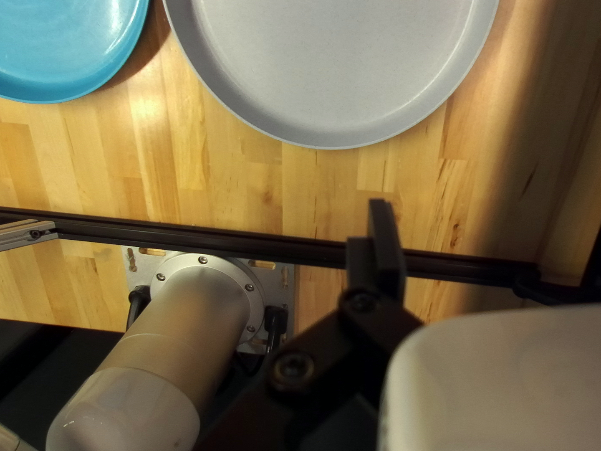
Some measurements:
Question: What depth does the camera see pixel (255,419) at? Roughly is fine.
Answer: Approx. 3 inches.

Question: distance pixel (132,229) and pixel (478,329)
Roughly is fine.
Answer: Approx. 17 inches.

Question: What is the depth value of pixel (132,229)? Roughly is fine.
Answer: Approx. 18 inches.

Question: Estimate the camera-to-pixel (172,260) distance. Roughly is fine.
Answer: Approx. 19 inches.

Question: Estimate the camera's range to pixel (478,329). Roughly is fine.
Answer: Approx. 3 inches.

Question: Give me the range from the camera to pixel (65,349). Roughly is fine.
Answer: Approx. 24 inches.

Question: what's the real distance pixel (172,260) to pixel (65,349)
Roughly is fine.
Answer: Approx. 10 inches.

